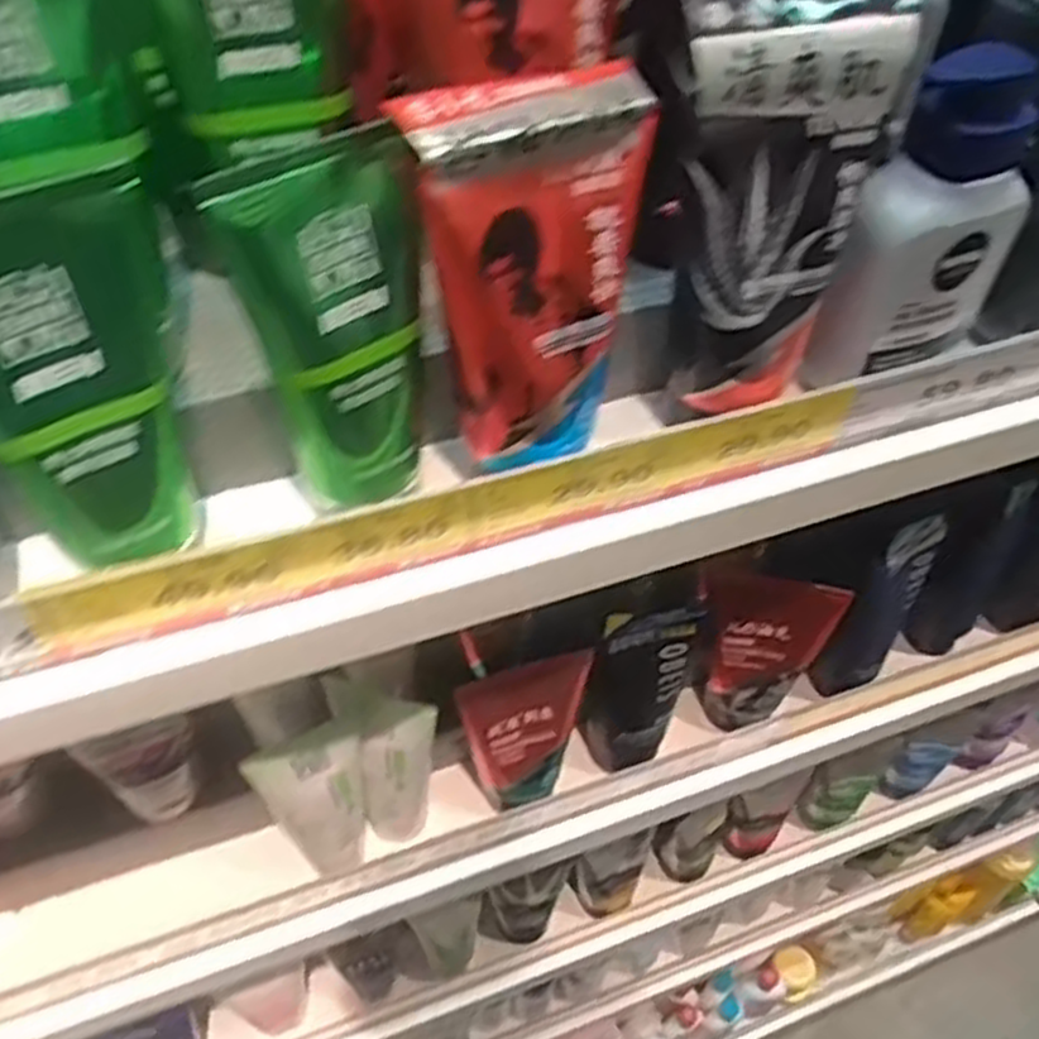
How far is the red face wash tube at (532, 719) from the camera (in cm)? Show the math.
Edge pixels: (455, 697), (593, 658)
Actual span ≈ 8.1 cm
Span in the image = sqrt((593 - 455)^2 + (697 - 658)^2) = 143 px
Focal length ≈ 970 px
Distance from the camera = focal length * actual span / span in the image = 970 * 8.1 / 143 = 54.9 cm
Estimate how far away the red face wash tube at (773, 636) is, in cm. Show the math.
Edge pixels: (731, 562), (731, 731)
Actual span ≈ 10.2 cm
Span in the image = 731 - 562 = 169 px
Distance from the camera = focal length * actual span / span in the image = 970 * 10.2 / 169 = 58.5 cm
